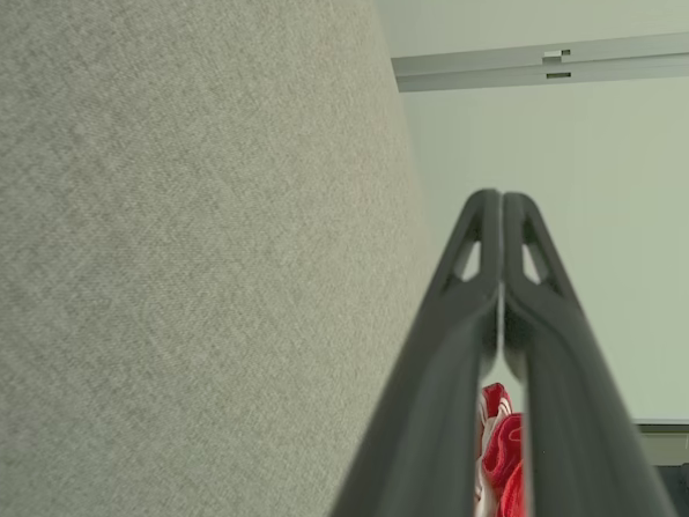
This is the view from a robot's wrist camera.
In camera coordinates, the garment at (x=499, y=488) has a depth of 52.0 centimetres.
Of pixel (x=276, y=497) and pixel (x=591, y=109), the more remote from the camera is pixel (x=591, y=109).
Pixel (x=61, y=57) sits 15.7 centimetres from the camera.
Measured point to point, the garment at (x=499, y=488) and pixel (x=61, y=57) are 49.4 centimetres apart.
In the real scene, pixel (x=93, y=21) and pixel (x=377, y=229) are separated by 21.7 centimetres, point to point.
Of pixel (x=93, y=21) and pixel (x=377, y=229), the camera is farther from pixel (x=377, y=229).
The distance from the camera to pixel (x=101, y=140) is 17.0 centimetres.
